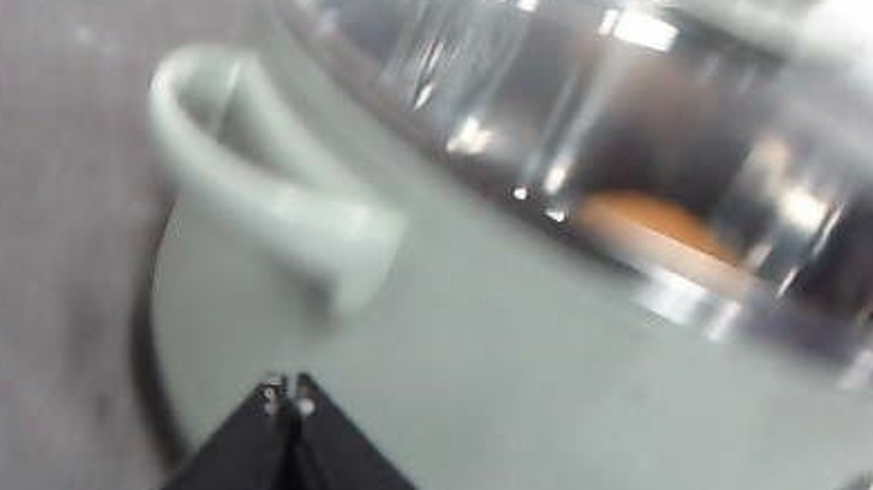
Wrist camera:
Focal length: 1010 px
Along the gripper's axis, how far is the steamer at pixel (451, 338) ahead of the jaws?
0.082 m
sideways move needed to align with the steamer at pixel (451, 338)?
Right 0.033 m
